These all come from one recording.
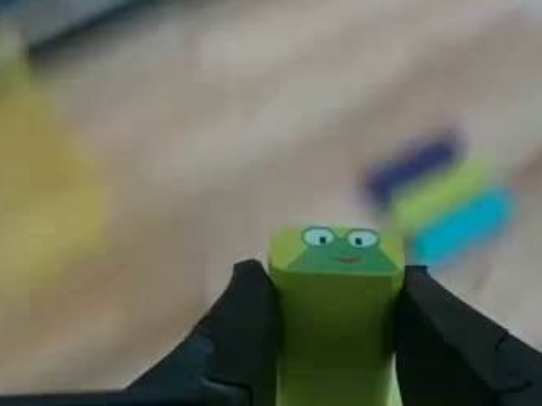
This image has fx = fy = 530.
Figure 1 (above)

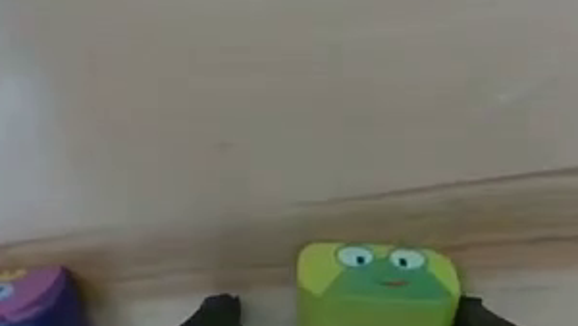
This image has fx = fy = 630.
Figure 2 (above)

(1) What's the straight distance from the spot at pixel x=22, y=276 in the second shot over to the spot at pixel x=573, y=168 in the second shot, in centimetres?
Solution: 9.2
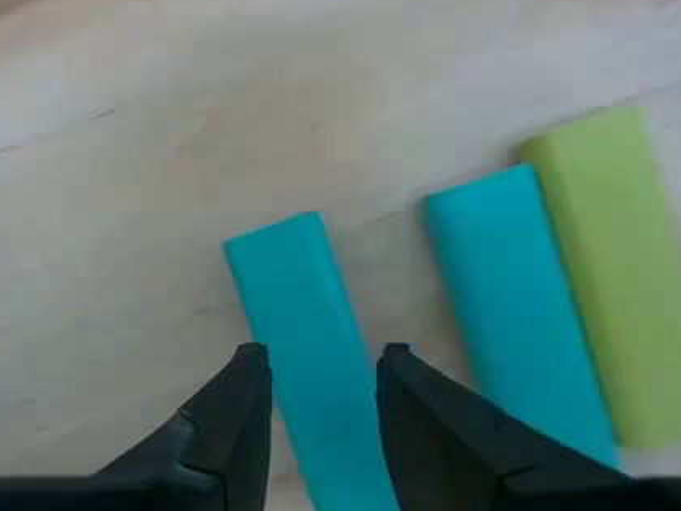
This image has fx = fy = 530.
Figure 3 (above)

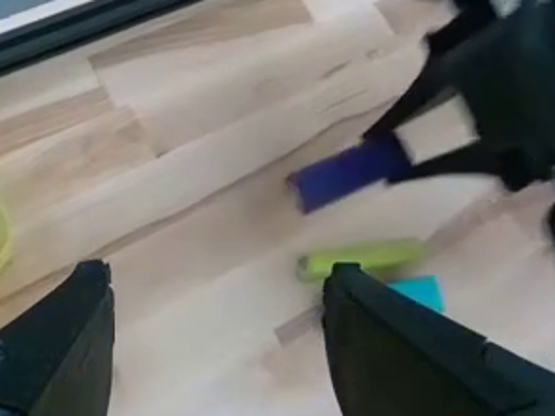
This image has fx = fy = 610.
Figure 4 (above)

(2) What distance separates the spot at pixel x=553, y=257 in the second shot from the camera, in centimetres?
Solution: 10.3
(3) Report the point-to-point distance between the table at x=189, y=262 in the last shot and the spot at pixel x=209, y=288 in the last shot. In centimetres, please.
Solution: 2.1
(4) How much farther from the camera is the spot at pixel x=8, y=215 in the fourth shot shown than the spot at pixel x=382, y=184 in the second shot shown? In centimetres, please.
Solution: 25.7
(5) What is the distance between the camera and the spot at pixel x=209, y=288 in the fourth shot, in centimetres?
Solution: 38.3
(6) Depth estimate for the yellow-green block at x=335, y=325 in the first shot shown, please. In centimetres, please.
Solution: 9.4
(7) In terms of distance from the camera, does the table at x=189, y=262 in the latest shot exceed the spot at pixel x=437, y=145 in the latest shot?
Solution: No
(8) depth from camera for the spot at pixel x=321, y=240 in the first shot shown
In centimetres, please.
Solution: 10.0
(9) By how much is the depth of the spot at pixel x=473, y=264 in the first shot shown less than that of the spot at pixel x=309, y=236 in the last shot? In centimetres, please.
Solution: 5.8
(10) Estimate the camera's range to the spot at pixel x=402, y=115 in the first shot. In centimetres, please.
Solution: 37.7
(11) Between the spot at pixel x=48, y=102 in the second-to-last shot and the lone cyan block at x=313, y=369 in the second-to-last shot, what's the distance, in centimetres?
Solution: 9.9
